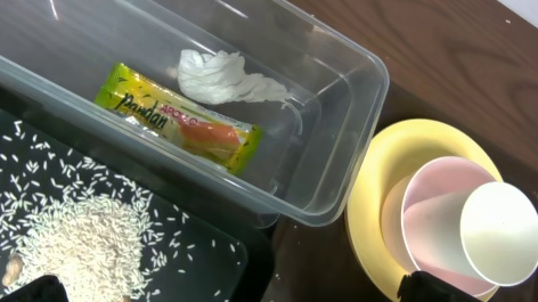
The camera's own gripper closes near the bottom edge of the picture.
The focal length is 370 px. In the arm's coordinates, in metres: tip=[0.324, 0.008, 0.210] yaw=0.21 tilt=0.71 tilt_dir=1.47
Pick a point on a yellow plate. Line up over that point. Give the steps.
Yellow plate: pixel (377, 207)
Spot straight below the gripper: (159, 258)
Offset right in the image ≈ 0.199 m
Offset up in the image ≈ 0.047 m
Image right, in the arm's axes = (cos(yaw), sin(yaw)) = (cos(0.21), sin(0.21)) = (0.978, 0.208)
Image up, in the arm's axes = (-sin(yaw), cos(yaw)) = (-0.208, 0.978)
Move = offset right × image right + offset up × image up = 0.199 × (0.978, 0.208) + 0.047 × (-0.208, 0.978) = (0.185, 0.087) m
Goal = tip + move = (0.324, 0.008) + (0.185, 0.087) = (0.509, 0.095) m
Length of the move = √(0.185² + 0.087²) = 0.204 m
Lined up before moving (within 0.02 m)? 0.204 ≥ 0.02, so no
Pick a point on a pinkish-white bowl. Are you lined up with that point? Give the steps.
Pinkish-white bowl: pixel (429, 219)
Spot straight below the gripper: (159, 258)
Offset right in the image ≈ 0.210 m
Offset up in the image ≈ 0.033 m
Image right, in the arm's axes = (cos(yaw), sin(yaw)) = (cos(0.21), sin(0.21)) = (0.978, 0.208)
Image up, in the arm's axes = (-sin(yaw), cos(yaw)) = (-0.208, 0.978)
Move = offset right × image right + offset up × image up = 0.210 × (0.978, 0.208) + 0.033 × (-0.208, 0.978) = (0.199, 0.076) m
Goal = tip + move = (0.324, 0.008) + (0.199, 0.076) = (0.523, 0.084) m
Length of the move = √(0.199² + 0.076²) = 0.213 m
Lined up (within 0.02 m)? 0.213 ≥ 0.02, so no
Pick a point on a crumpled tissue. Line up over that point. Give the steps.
Crumpled tissue: pixel (222, 76)
Spot straight below the gripper: (159, 258)
Offset right in the image ≈ 0.040 m
Offset up in the image ≈ 0.146 m
Image right, in the arm's axes = (cos(yaw), sin(yaw)) = (cos(0.21), sin(0.21)) = (0.978, 0.208)
Image up, in the arm's axes = (-sin(yaw), cos(yaw)) = (-0.208, 0.978)
Move = offset right × image right + offset up × image up = 0.040 × (0.978, 0.208) + 0.146 × (-0.208, 0.978) = (0.009, 0.151) m
Goal = tip + move = (0.324, 0.008) + (0.009, 0.151) = (0.333, 0.159) m
Length of the move = √(0.009² + 0.151²) = 0.151 m
Lined up before moving (within 0.02 m)? 0.151 ≥ 0.02, so no
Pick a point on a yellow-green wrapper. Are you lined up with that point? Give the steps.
Yellow-green wrapper: pixel (177, 116)
Spot straight below the gripper: (159, 258)
Offset right in the image ≈ 0.007 m
Offset up in the image ≈ 0.114 m
Image right, in the arm's axes = (cos(yaw), sin(yaw)) = (cos(0.21), sin(0.21)) = (0.978, 0.208)
Image up, in the arm's axes = (-sin(yaw), cos(yaw)) = (-0.208, 0.978)
Move = offset right × image right + offset up × image up = 0.007 × (0.978, 0.208) + 0.114 × (-0.208, 0.978) = (-0.017, 0.113) m
Goal = tip + move = (0.324, 0.008) + (-0.017, 0.113) = (0.307, 0.121) m
Length of the move = √((-0.017)² + 0.113²) = 0.114 m
Lined up (within 0.02 m)? 0.114 ≥ 0.02, so no
